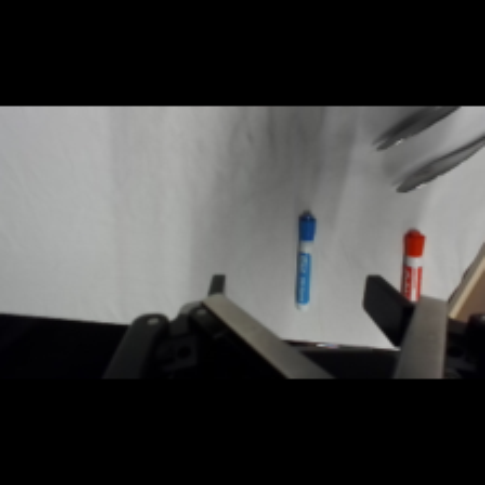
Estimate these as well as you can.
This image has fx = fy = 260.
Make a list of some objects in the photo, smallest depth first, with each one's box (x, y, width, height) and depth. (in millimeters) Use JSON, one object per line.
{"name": "blue marker", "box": [297, 212, 19, 100], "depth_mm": 302}
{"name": "red marker", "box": [403, 230, 24, 73], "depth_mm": 306}

